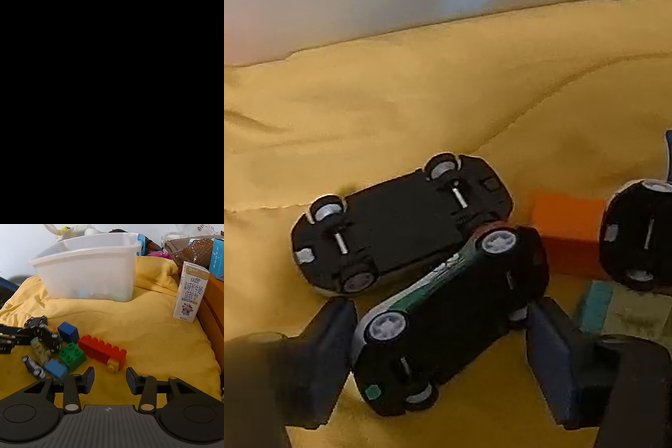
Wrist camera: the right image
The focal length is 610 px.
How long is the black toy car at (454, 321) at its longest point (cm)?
5.8 cm

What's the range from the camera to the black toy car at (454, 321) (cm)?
14.1 cm

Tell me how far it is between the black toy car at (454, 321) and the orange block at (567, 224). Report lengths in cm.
5.4 cm

